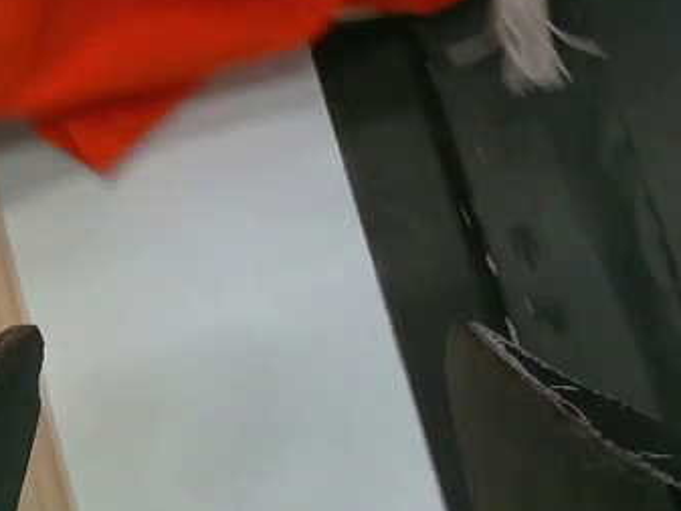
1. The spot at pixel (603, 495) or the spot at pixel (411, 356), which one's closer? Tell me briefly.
The spot at pixel (603, 495), I think.
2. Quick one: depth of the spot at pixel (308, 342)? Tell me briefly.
I'd estimate 309 mm.
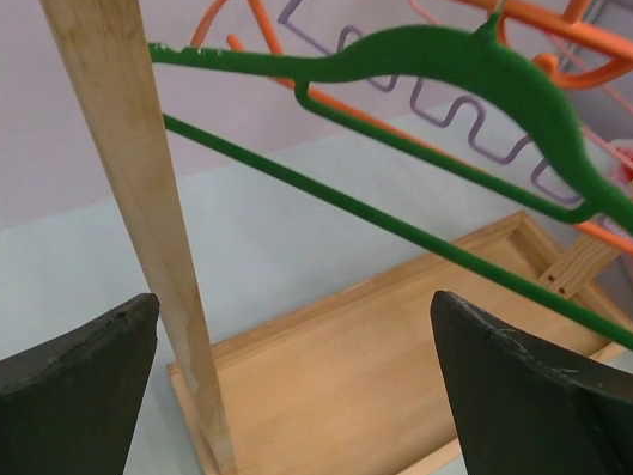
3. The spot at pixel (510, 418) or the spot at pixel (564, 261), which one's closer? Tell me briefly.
The spot at pixel (510, 418), I think.
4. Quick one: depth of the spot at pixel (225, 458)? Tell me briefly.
I'd estimate 415 mm.
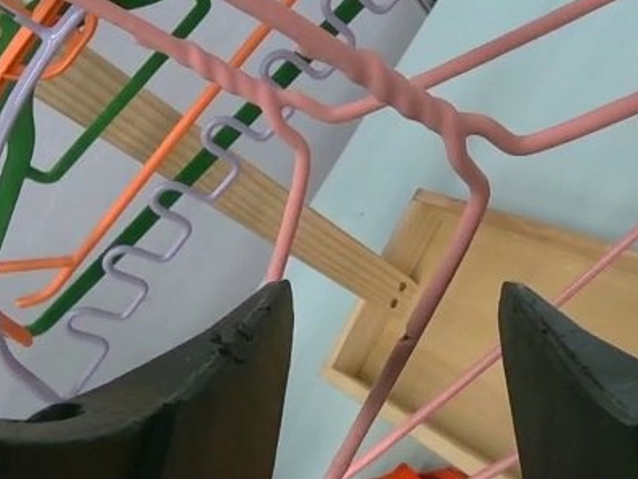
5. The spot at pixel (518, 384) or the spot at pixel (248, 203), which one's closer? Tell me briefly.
The spot at pixel (518, 384), I think.
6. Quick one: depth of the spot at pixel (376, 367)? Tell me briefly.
I'd estimate 700 mm.
